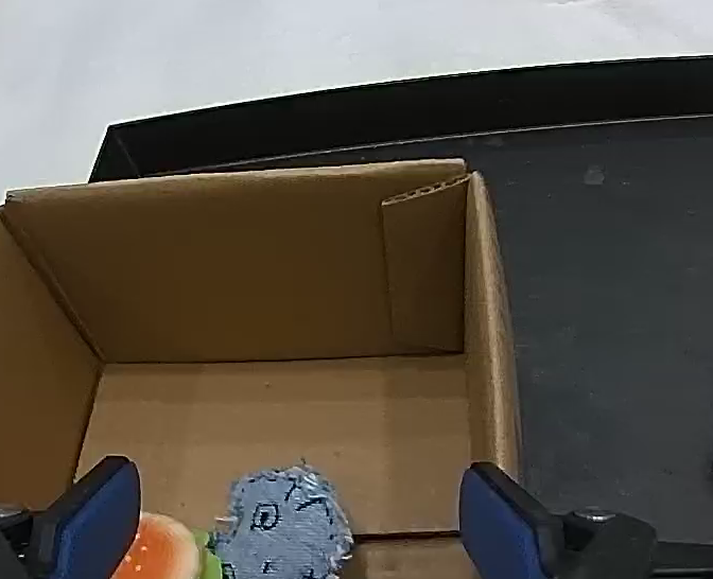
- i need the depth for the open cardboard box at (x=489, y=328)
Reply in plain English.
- The distance between the lens and the open cardboard box at (x=489, y=328) is 18.4 cm.
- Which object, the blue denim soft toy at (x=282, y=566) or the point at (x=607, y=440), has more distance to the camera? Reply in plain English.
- Of the two, the blue denim soft toy at (x=282, y=566) and the point at (x=607, y=440), the farther is the point at (x=607, y=440).
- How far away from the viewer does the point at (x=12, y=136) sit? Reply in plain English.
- The photo places the point at (x=12, y=136) at a depth of 44.0 cm.
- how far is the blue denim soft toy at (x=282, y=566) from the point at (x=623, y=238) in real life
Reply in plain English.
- A straight line from the point at (x=623, y=238) to the blue denim soft toy at (x=282, y=566) would be 18.8 cm long.
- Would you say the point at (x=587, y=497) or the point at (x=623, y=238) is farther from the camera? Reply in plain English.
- Between the point at (x=587, y=497) and the point at (x=623, y=238), the one lying at greater depth is the point at (x=623, y=238).
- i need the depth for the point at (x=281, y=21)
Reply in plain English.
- Looking through the camera, the point at (x=281, y=21) is about 46.1 cm away.
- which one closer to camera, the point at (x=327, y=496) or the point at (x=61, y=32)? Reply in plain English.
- Between the point at (x=61, y=32) and the point at (x=327, y=496), the nearer to the camera turns out to be the point at (x=327, y=496).
